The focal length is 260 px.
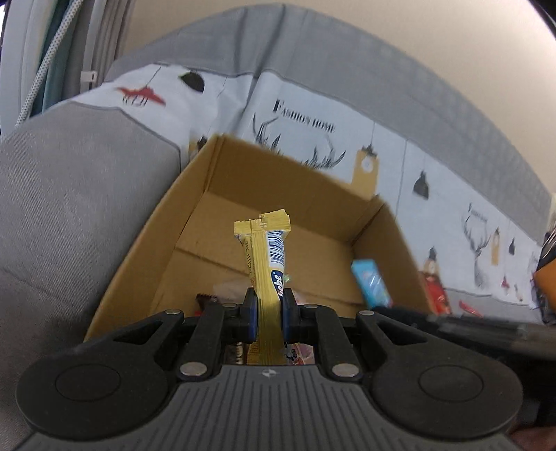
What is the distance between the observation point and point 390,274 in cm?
32.2

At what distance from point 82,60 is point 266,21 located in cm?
47.9

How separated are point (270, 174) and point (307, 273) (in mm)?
151

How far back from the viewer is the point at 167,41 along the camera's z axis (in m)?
0.438

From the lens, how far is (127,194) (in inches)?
7.35

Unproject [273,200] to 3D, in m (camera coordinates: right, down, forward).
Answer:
(0.000, -0.048, 0.397)

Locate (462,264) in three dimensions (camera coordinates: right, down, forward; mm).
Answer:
(516, 90, 564)

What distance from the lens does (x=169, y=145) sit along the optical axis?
0.263 meters

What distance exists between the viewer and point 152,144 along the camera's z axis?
0.239 m

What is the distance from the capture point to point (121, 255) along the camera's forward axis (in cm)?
16.2

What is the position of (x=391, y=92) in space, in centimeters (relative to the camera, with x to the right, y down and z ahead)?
(28.4, -33.5, 51.2)

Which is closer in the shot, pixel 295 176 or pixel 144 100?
pixel 144 100

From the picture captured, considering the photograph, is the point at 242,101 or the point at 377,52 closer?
the point at 242,101

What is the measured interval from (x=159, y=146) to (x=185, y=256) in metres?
0.131

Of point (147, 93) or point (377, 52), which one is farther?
point (377, 52)

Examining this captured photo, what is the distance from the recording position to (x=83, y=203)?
148mm

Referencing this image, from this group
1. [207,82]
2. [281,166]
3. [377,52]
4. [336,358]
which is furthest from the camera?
[377,52]

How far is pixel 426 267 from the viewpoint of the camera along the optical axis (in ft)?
1.708

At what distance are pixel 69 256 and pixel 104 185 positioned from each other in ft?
0.230

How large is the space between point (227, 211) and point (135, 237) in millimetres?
208

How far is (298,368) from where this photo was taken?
60mm

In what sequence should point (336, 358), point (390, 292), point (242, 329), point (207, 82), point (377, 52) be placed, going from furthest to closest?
point (377, 52) > point (207, 82) > point (390, 292) > point (242, 329) > point (336, 358)

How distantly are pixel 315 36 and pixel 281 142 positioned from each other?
30.4 centimetres
